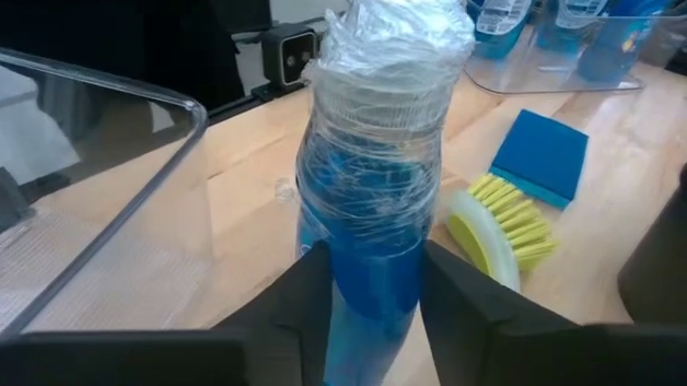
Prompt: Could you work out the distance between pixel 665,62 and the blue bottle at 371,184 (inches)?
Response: 22.4 inches

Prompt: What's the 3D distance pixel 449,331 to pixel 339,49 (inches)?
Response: 2.7 inches

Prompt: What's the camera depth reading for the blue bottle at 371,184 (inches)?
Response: 3.6 inches

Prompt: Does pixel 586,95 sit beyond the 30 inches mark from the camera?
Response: no

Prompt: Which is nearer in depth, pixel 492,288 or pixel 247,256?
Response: pixel 492,288

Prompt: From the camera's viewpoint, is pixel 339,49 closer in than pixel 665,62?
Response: yes

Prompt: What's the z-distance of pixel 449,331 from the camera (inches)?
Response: 3.1 inches

